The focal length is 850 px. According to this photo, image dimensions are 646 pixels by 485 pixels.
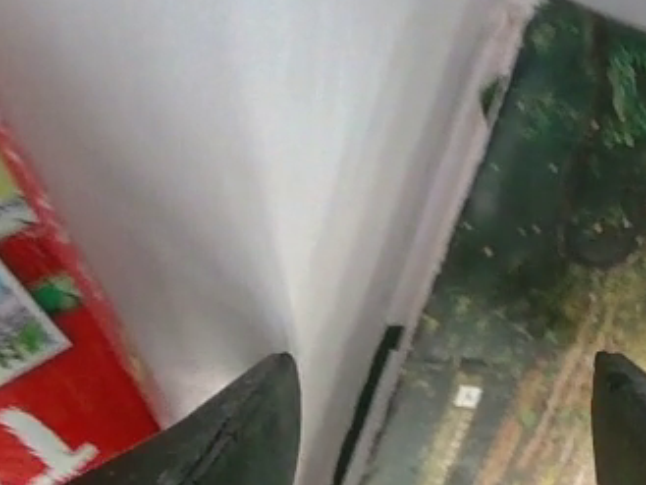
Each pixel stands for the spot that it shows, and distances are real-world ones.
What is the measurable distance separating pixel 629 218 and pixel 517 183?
0.92 inches

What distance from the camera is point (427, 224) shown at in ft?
0.472

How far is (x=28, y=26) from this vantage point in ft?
0.391

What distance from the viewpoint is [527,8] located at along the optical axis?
0.417 ft

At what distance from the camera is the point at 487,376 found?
0.149 m

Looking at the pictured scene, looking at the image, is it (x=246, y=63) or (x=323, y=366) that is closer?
(x=246, y=63)

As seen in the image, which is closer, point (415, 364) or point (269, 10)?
point (269, 10)

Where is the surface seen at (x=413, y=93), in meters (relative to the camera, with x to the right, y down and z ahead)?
(0.015, -0.024, 0.134)

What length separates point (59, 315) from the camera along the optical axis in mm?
123

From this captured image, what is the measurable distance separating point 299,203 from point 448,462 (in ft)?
0.190

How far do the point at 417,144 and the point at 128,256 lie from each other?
0.048 m

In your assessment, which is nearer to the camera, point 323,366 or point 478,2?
point 478,2

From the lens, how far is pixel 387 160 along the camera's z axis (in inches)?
5.41

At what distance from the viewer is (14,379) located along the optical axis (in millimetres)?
124

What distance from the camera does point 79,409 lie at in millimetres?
129

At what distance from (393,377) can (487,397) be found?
1.8cm

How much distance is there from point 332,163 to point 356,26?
2.2 cm

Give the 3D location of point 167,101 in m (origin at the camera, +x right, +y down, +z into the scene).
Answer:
(-0.022, -0.020, 0.127)

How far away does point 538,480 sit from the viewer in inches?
6.37

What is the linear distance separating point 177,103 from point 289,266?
3.2 cm

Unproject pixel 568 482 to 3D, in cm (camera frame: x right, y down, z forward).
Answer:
(4.9, 4.8, 16.3)
